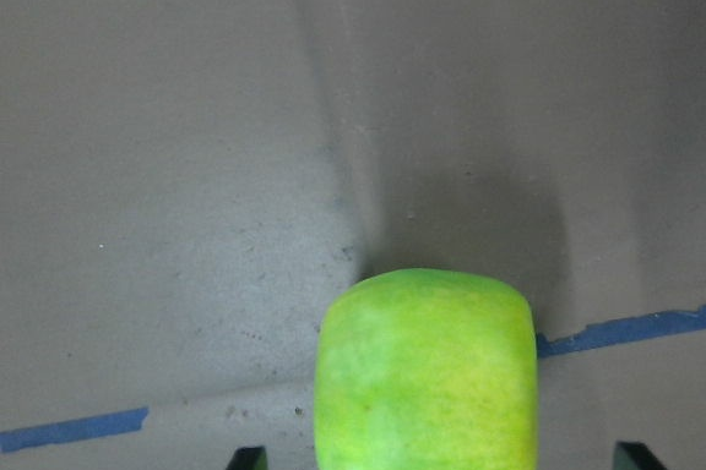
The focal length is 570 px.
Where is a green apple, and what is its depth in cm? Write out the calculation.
Pixel: (425, 389)
Edges: (315, 394), (536, 394)
Size in pixels = 536 - 315 = 221 px
True size ≈ 6.8 cm
Distance = focal length · true size / size in pixels = 570 · 6.8 / 221 = 17.5 cm
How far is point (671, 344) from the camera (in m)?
0.217
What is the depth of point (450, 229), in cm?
21.0
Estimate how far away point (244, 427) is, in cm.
23.7
